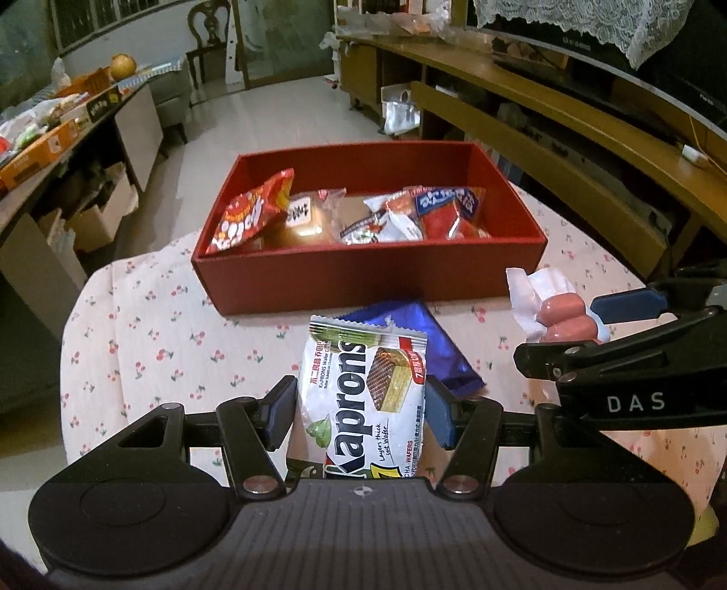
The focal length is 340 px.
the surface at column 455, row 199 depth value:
30.4 cm
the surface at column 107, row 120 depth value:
57.9 cm
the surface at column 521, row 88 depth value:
43.0 cm
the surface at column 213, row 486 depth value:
5.6 cm
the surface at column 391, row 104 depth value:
91.8 cm
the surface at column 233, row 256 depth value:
23.4 cm
